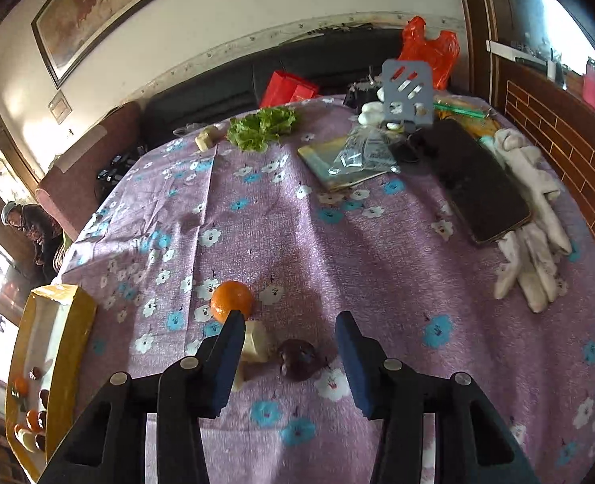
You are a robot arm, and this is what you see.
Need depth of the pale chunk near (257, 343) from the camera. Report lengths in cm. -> 15.2
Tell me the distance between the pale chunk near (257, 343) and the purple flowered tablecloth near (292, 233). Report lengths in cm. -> 11.4
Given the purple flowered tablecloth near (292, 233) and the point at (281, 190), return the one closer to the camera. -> purple flowered tablecloth near (292, 233)
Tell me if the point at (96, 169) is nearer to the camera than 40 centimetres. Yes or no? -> no
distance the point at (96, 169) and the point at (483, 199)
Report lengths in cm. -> 165.4
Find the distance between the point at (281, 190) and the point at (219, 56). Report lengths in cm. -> 147.6
